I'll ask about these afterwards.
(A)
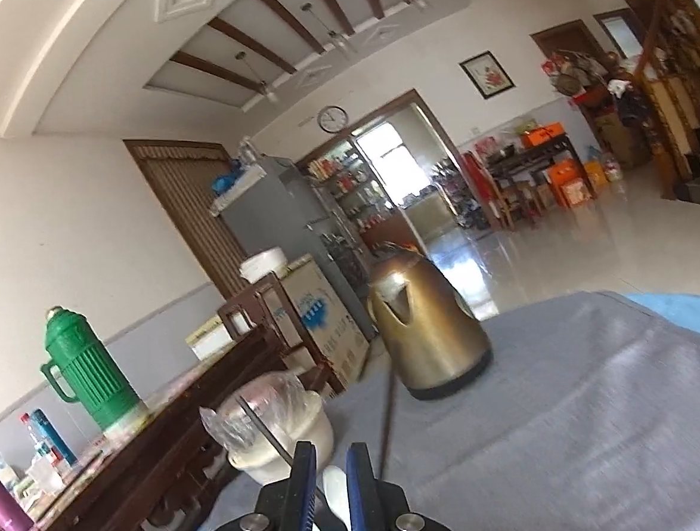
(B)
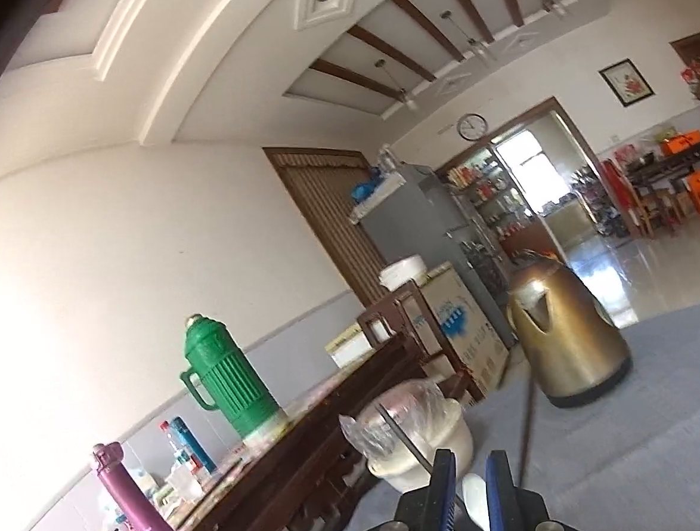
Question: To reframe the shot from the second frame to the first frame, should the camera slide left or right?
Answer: right

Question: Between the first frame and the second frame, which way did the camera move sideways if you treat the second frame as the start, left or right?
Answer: right

